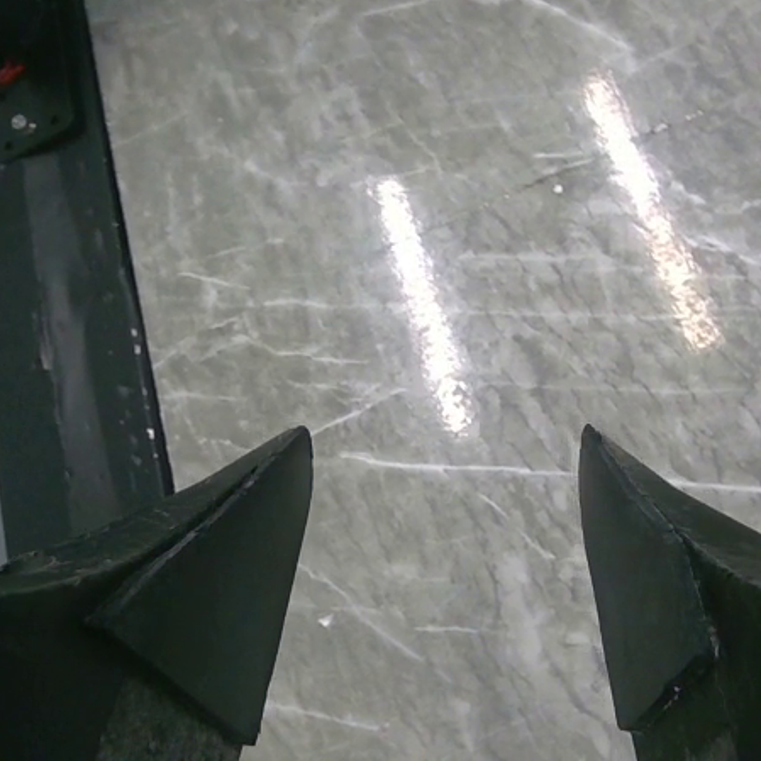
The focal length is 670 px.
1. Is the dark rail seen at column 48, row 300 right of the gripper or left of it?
Left
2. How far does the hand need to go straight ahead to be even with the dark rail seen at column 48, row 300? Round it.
8in
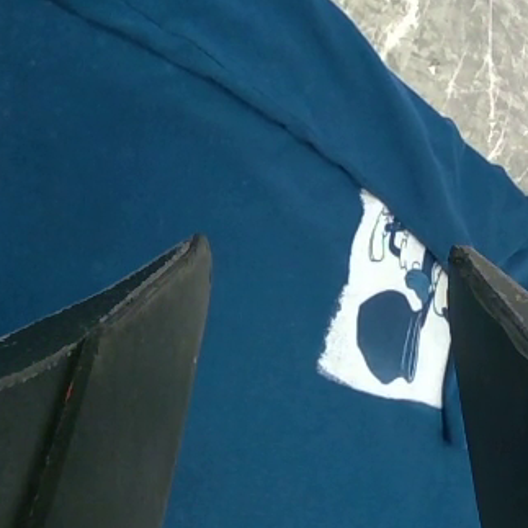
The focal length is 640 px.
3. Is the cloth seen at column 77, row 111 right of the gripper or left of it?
Left
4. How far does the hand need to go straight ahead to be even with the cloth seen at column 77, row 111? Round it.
4in
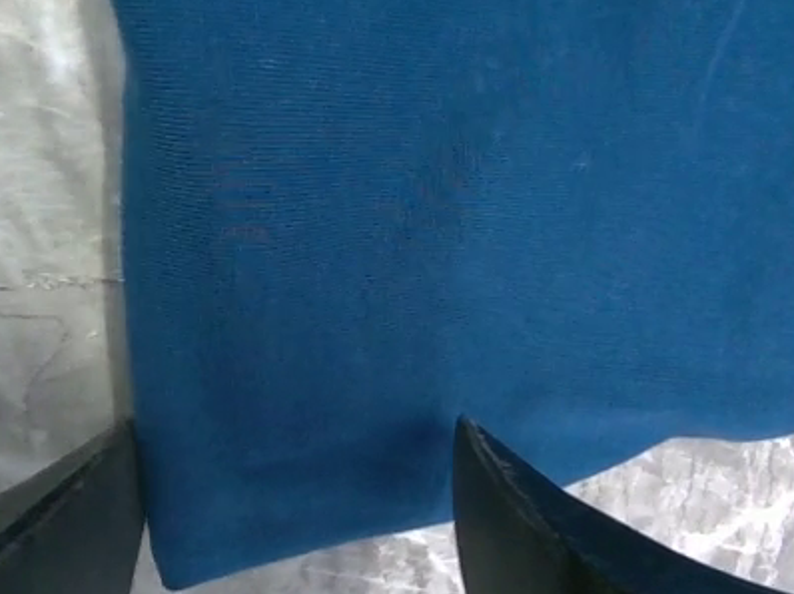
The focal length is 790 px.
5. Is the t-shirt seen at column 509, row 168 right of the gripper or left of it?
Right
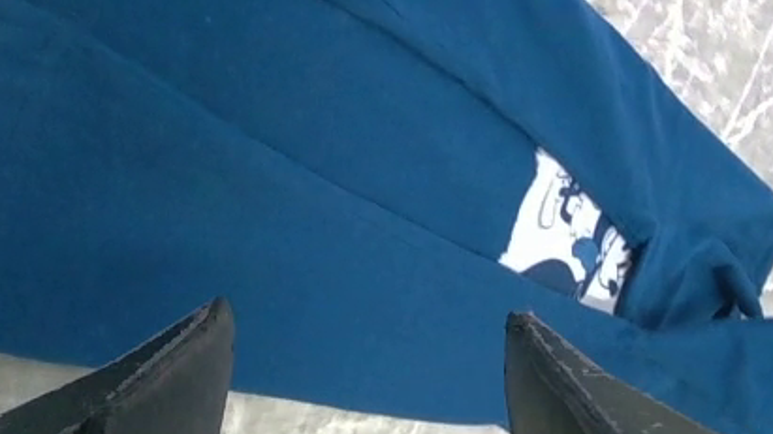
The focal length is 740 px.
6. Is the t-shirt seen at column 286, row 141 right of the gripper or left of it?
Left
